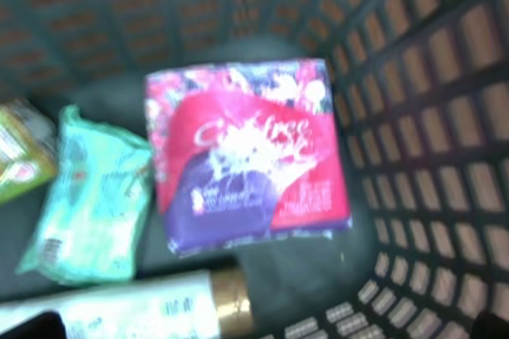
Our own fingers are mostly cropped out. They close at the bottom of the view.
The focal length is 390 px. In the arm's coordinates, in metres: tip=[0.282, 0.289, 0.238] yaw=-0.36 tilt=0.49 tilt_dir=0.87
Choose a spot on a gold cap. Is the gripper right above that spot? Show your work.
Gold cap: pixel (228, 280)
Spot straight below the gripper: (214, 249)
Gap right in the picture ≈ 0.011 m
Gap up in the picture ≈ -0.025 m
Picture right, in the arm's axes = (cos(yaw), sin(yaw)) = (cos(-0.36), sin(-0.36)) = (0.936, -0.352)
Picture up, in the arm's axes = (-sin(yaw), cos(yaw)) = (0.352, 0.936)
Move = gap right × picture right + gap up × picture up = 0.011 × (0.936, -0.352) + (-0.025) × (0.352, 0.936) = (0.001, -0.027) m
Goal = tip + move = (0.282, 0.289) + (0.001, -0.027) = (0.283, 0.262) m
Distance to move = √(0.001² + (-0.027)²) = 0.027 m
Lined up (within 0.02 m)? 0.027 ≥ 0.02, so no
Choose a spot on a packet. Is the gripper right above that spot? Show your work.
Packet: pixel (82, 251)
Spot straight below the gripper: (214, 249)
Gap right in the picture ≈ -0.093 m
Gap up in the picture ≈ -0.005 m
Picture right, in the arm's axes = (cos(yaw), sin(yaw)) = (cos(-0.36), sin(-0.36)) = (0.936, -0.352)
Picture up, in the arm's axes = (-sin(yaw), cos(yaw)) = (0.352, 0.936)
Move = gap right × picture right + gap up × picture up = -0.093 × (0.936, -0.352) + (-0.005) × (0.352, 0.936) = (-0.089, 0.028) m
Goal = tip + move = (0.282, 0.289) + (-0.089, 0.028) = (0.193, 0.317) m
Distance to move = √((-0.089)² + 0.028²) = 0.093 m
Lined up (within 0.02 m)? 0.093 ≥ 0.02, so no
